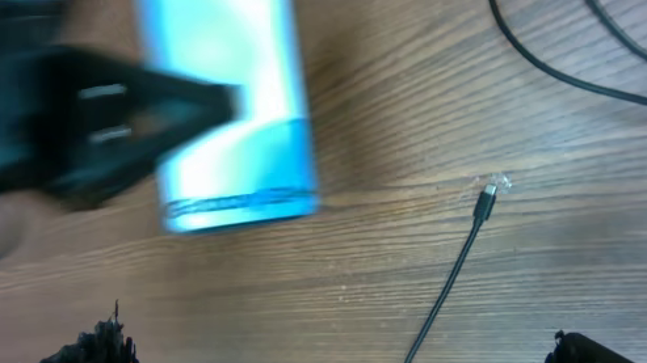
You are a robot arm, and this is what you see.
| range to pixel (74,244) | 0.602 m |
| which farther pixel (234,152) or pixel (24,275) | Pixel (24,275) |
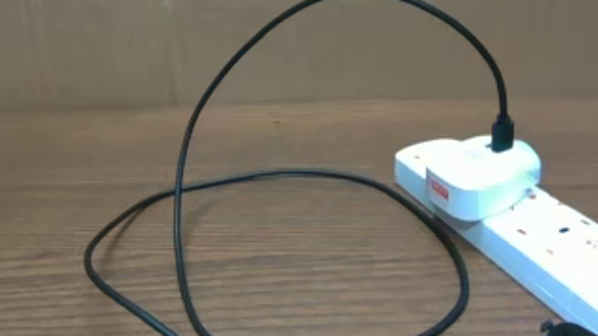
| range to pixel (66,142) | 0.583 m |
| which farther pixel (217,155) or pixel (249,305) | Pixel (217,155) |
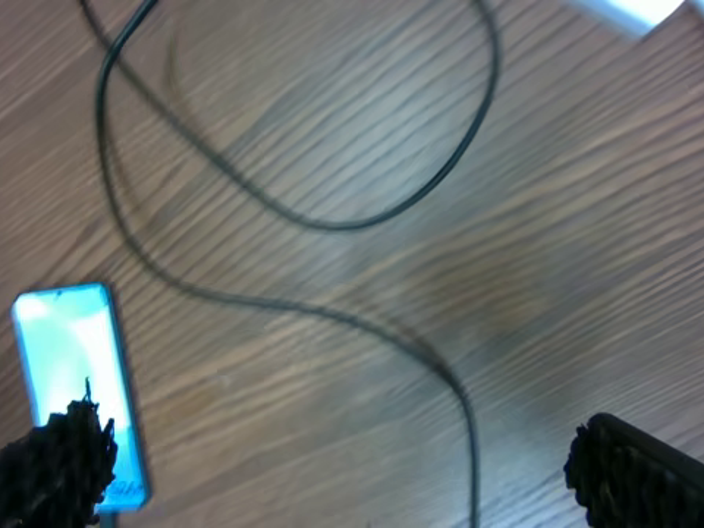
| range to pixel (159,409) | 0.327 m |
